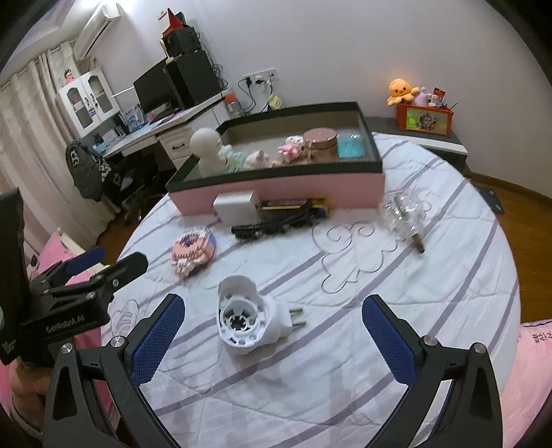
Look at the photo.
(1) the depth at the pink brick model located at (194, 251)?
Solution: The camera is 217 mm from the pink brick model located at (194, 251).
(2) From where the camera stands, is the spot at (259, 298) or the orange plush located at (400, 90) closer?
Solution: The spot at (259, 298) is closer to the camera.
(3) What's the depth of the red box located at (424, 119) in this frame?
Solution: It's about 784 mm away.
